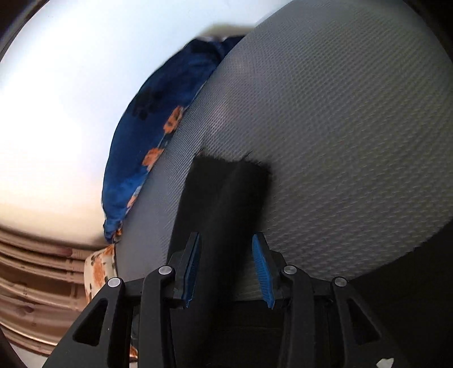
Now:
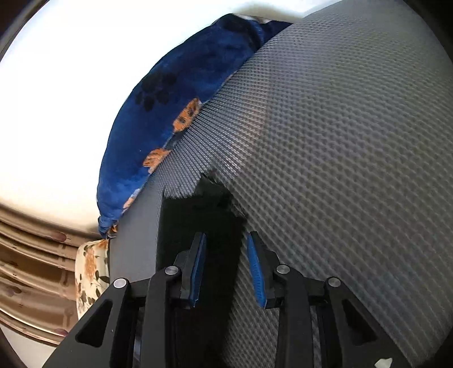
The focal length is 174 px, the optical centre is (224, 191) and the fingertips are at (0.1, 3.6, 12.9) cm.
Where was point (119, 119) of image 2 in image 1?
[119, 132]
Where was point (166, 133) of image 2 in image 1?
[159, 136]
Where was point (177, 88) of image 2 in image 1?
[163, 101]
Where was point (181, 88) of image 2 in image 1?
[167, 101]
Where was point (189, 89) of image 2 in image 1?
[172, 101]
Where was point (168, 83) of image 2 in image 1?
[156, 99]
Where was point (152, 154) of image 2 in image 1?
[150, 154]
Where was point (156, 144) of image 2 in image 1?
[152, 145]
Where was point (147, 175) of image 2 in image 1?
[146, 173]
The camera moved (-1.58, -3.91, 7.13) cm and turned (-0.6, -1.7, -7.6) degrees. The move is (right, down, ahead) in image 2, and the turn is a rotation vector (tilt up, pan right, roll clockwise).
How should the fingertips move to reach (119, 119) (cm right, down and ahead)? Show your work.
Match in image 1: (119, 132)
Lens distortion: too large to triangulate
Depth by eye ≈ 23.7 cm
Right of the camera ≈ -17.8 cm
Down from the camera ≈ -12.2 cm
From the fingertips = (right, down, depth) - fingertips = (-17.8, -12.2, 23.7) - (0.1, 3.6, 12.9) = (-17.9, -15.8, 10.8) cm
Between the fingers? no
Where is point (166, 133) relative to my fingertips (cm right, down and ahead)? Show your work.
Match in image 1: (159, 136)
Lens distortion: small
With the camera's turn undone = (159, 136) rotated by (0.6, 1.7, 7.6) degrees = (172, 127)
Shift in x = 172 - 166 = 6 px, too small to triangulate
Depth by eye ≈ 23.7 cm
Right of the camera ≈ -8.6 cm
Down from the camera ≈ -8.6 cm
From the fingertips = (right, down, depth) - fingertips = (-8.6, -8.6, 23.7) - (0.1, 3.6, 12.9) = (-8.7, -12.2, 10.8) cm
Between the fingers? no
